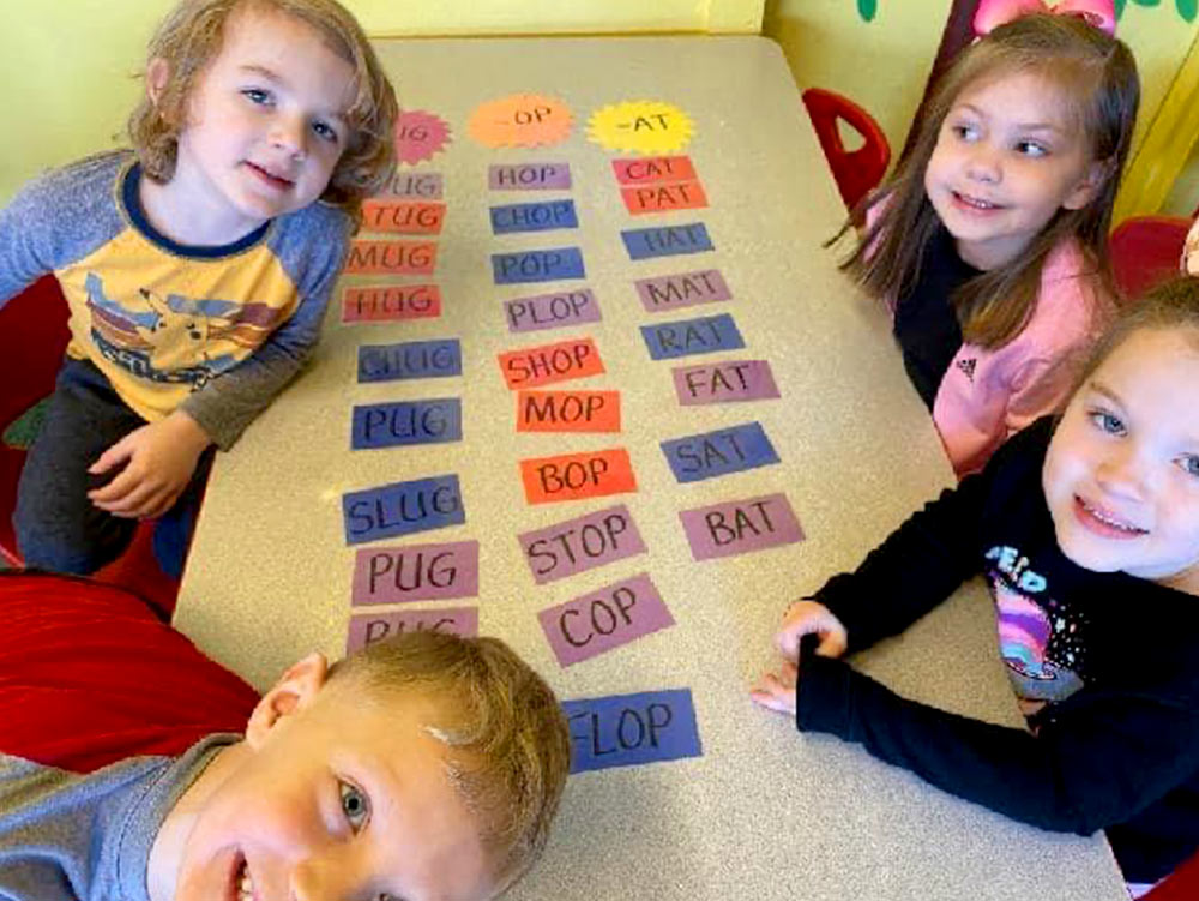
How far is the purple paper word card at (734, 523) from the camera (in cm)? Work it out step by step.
Endpoints: (686, 538), (796, 516)
Real span ≈ 10.4 cm
Apparent span = √((796 − 686)² + (538 − 516)²) = 112 px
Focal length ≈ 980 px
Distance = focal length × real span / apparent span = 980 × 10.4 / 112 = 91.0 cm
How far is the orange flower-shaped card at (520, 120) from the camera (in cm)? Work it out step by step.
Endpoints: (468, 120), (572, 121)
Real span ≈ 14.8 cm
Apparent span = √((572 − 468)² + (121 − 120)²) = 104 px
Distance = focal length × real span / apparent span = 980 × 14.8 / 104 = 139.5 cm
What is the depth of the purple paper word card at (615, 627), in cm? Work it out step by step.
Endpoints: (547, 641), (661, 597)
Real span ≈ 10.5 cm
Apparent span = √((661 − 547)² + (641 − 597)²) = 122 px
Distance = focal length × real span / apparent span = 980 × 10.5 / 122 = 84.3 cm
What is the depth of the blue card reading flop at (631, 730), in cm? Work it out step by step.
Endpoints: (570, 736), (697, 719)
Real span ≈ 10.0 cm
Apparent span = √((697 − 570)² + (736 − 719)²) = 128 px
Distance = focal length × real span / apparent span = 980 × 10.0 / 128 = 76.6 cm
